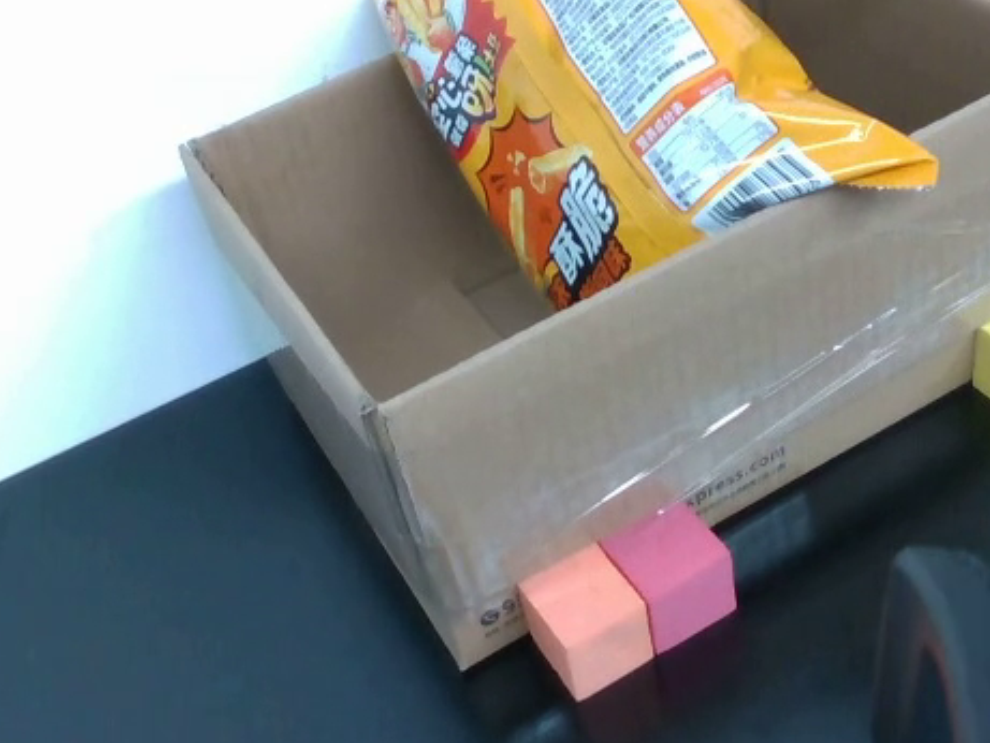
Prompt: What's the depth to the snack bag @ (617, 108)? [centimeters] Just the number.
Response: 50.1

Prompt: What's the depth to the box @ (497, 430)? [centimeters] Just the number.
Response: 44.4

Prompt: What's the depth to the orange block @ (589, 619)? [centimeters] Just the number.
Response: 48.1

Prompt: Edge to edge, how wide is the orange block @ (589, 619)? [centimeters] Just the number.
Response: 4.3

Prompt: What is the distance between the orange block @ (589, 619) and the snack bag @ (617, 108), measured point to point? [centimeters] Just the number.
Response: 19.4

